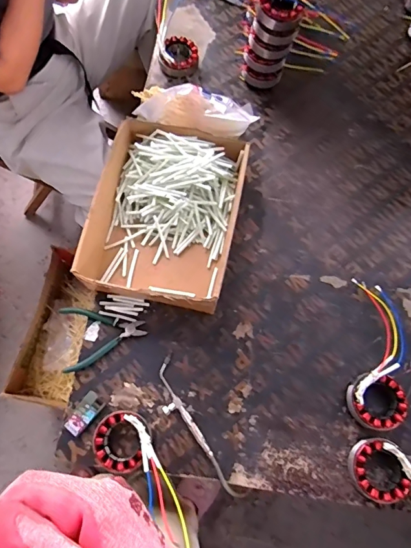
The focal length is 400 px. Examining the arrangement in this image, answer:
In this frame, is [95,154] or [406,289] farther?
[95,154]

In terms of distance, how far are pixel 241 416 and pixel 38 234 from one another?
1054 millimetres

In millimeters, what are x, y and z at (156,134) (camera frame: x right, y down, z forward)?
(-92, -259, 751)

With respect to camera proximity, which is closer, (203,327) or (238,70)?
(203,327)

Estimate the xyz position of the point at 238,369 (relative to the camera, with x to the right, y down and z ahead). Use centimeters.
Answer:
(5.6, 16.4, 69.1)

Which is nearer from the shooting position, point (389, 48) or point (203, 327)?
point (203, 327)

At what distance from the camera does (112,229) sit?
758 mm

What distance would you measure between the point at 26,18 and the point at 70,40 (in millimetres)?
215

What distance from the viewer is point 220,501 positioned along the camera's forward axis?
1.11m

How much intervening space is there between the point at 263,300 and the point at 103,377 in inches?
12.18

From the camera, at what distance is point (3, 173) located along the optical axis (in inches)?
55.67

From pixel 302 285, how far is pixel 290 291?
0.03m

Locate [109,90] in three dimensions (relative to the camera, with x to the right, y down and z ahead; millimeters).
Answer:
(-345, -658, 1451)

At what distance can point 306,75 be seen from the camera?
0.91 m

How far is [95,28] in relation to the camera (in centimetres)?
99.1

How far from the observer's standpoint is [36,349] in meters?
1.05

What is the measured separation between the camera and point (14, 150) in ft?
3.13

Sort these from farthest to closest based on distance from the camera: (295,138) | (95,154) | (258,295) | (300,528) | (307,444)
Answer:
(300,528), (95,154), (295,138), (258,295), (307,444)

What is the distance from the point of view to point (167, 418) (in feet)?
2.18

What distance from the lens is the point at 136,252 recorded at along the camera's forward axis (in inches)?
29.39

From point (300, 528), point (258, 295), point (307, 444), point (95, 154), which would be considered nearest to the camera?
point (307, 444)

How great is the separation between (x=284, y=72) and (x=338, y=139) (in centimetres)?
20.2

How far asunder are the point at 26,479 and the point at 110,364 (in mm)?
496
